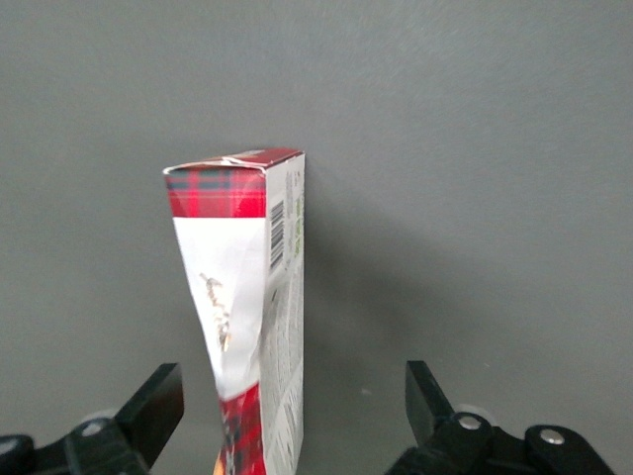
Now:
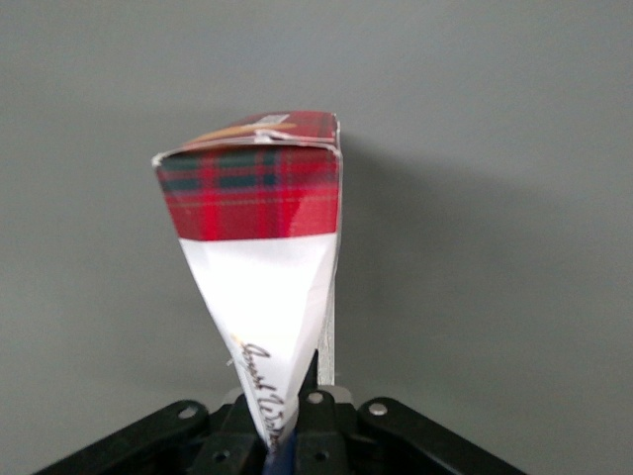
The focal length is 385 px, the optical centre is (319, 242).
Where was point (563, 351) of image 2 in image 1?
[607, 403]
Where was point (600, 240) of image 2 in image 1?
out of view
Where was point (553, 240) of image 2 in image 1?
[613, 281]
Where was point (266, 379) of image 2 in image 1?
moved
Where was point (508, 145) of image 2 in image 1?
[583, 178]
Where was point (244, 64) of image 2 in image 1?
[345, 59]
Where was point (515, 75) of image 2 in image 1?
[601, 111]
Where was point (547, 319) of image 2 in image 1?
[595, 364]
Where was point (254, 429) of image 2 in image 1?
on the gripper
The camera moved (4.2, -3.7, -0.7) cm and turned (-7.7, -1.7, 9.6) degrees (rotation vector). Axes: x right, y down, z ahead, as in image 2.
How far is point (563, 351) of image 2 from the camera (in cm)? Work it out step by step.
In image 1: (607, 403)
Lens distortion: small
Without the rotation = (607, 403) rotated by (7.7, 1.7, -9.6) degrees = (632, 299)
Parallax in x = 632 - 563 = 69 px
Pixels from centre = 632 - 319 = 313 px
Depth = (focal length × move right - pixels from centre × move ahead) / parallax = (385 × 4.2 - 313 × (-0.7)) / 69 = (1617 - (-219.1)) / 69 = 1836.1 / 69 = 26.6 cm
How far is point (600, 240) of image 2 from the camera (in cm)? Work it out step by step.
In image 1: out of view, so can't triangulate
Depth ≈ 23.0 cm
